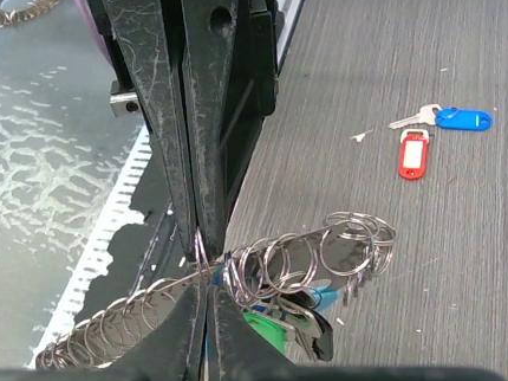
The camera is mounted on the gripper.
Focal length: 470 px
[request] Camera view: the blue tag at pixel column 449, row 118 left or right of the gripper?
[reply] right
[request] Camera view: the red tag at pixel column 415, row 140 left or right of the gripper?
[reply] right
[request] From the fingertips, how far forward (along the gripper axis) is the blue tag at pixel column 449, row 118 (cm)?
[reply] 28.6
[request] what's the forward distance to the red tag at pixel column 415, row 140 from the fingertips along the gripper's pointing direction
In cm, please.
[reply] 26.5
